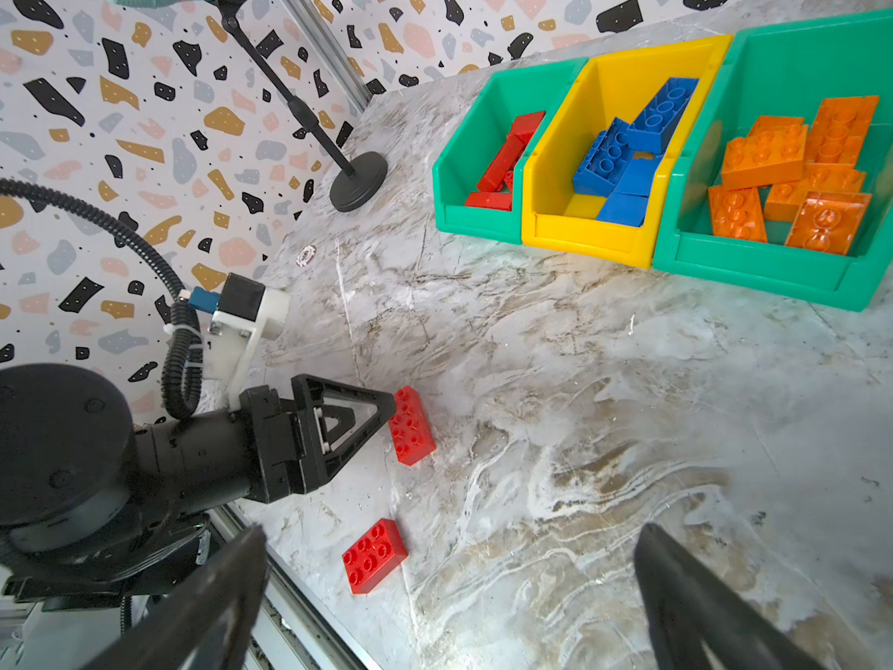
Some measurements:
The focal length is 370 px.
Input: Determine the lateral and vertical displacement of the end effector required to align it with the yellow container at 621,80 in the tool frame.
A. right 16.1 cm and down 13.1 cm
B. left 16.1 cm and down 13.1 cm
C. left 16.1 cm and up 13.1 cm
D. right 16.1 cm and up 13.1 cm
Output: D. right 16.1 cm and up 13.1 cm
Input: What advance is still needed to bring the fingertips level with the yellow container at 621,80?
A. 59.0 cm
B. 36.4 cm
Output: B. 36.4 cm
